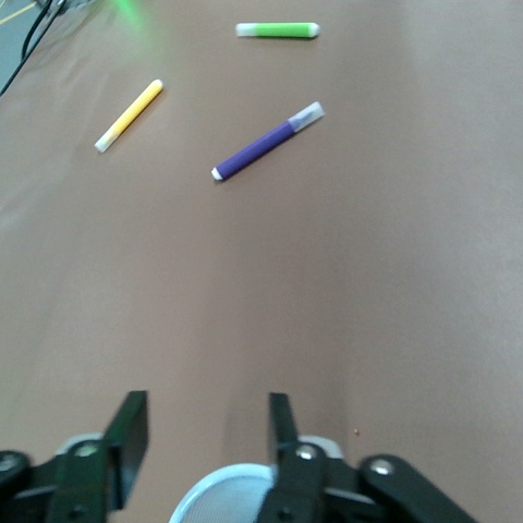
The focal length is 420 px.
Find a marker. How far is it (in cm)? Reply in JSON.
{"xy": [314, 111], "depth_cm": 43.6}
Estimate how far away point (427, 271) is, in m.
0.311
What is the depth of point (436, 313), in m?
0.293
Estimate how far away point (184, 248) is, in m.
0.432
